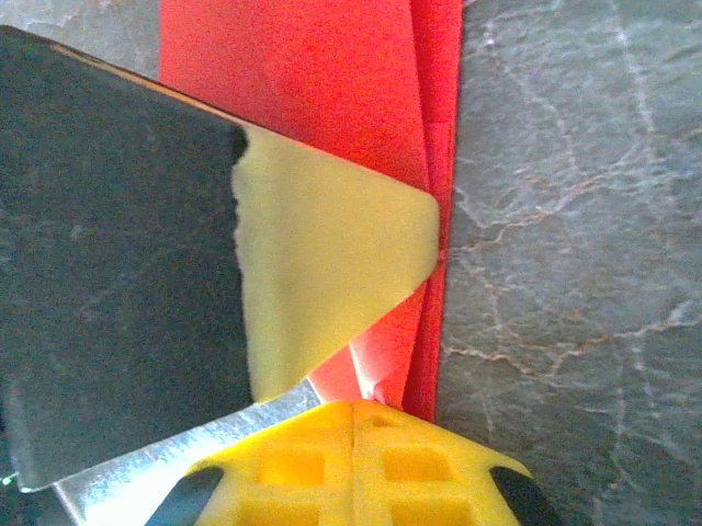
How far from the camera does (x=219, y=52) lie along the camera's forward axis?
110 millimetres

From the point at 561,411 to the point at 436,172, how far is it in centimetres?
4.6

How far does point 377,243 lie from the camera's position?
6.4 centimetres

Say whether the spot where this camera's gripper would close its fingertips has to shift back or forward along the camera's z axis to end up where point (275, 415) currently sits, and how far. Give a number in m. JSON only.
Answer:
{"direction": "forward", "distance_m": 0.028}

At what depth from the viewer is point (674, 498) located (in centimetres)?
6.2

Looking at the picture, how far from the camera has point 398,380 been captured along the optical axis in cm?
8.6

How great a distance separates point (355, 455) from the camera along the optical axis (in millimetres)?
67

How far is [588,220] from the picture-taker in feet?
0.209

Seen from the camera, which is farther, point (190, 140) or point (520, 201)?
point (520, 201)

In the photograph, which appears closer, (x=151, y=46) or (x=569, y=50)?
(x=569, y=50)

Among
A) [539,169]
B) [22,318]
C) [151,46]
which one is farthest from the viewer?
[151,46]

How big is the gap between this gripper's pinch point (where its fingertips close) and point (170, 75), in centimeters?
11.0

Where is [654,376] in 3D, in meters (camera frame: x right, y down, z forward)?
(0.043, 0.017, 0.061)

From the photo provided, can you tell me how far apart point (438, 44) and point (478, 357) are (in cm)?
5.6

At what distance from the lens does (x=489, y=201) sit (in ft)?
0.239

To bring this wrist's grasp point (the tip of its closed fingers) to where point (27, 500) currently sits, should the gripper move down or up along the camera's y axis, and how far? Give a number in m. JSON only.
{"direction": "down", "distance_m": 0.145}

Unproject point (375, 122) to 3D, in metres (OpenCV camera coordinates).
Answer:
(0.004, -0.026, 0.082)

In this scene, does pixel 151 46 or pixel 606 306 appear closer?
pixel 606 306

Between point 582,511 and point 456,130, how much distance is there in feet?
0.221

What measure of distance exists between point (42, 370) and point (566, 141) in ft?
0.248

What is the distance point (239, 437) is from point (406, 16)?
12.5cm

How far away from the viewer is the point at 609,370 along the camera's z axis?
65mm

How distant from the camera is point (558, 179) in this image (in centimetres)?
6.5

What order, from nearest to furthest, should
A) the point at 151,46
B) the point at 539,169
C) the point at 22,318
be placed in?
the point at 22,318, the point at 539,169, the point at 151,46

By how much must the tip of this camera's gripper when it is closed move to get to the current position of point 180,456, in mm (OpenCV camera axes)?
(-68, 41, 71)

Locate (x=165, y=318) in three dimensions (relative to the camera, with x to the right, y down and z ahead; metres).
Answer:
(-0.022, 0.007, 0.050)
